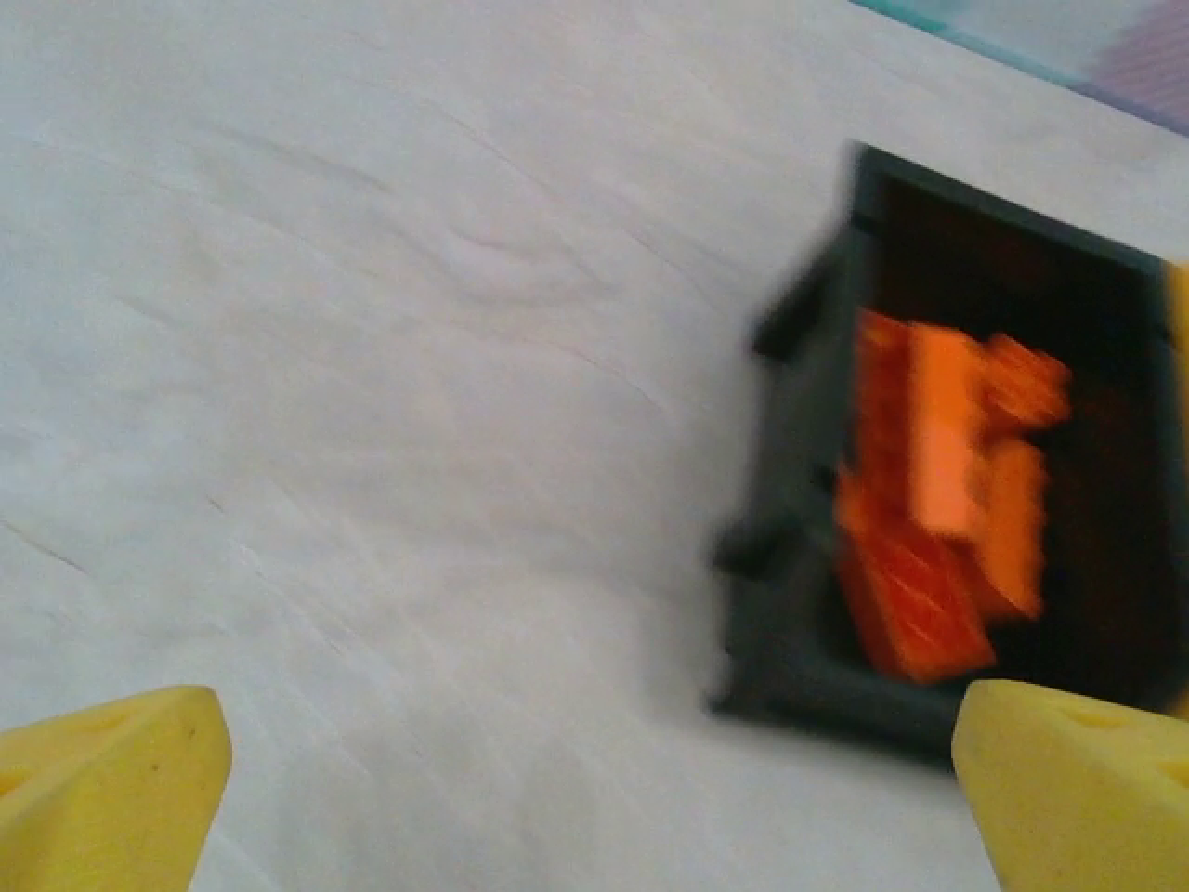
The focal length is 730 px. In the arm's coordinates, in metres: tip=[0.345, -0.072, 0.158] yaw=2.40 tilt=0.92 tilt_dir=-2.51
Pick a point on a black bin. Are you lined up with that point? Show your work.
Black bin: pixel (801, 614)
Spot straight below the gripper: (473, 762)
Offset right in the picture: about 0.076 m
Offset up in the picture: about 0.033 m
Picture right, in the arm's axes = (cos(yaw), sin(yaw)) = (cos(2.40), sin(2.40)) = (-0.737, 0.675)
Picture up, in the arm's axes = (-sin(yaw), cos(yaw)) = (-0.675, -0.737)
Move = offset right * picture right + offset up * picture up = 0.076 * (-0.737, 0.675) + 0.033 * (-0.675, -0.737) = (-0.078, 0.027) m
New position = tip + move = (0.345, -0.072) + (-0.078, 0.027) = (0.267, -0.045) m
Distance to move = sqrt((-0.078)^2 + 0.027^2) = 0.083 m
Lined up (within 0.02 m)? 0.083 >= 0.02, so no
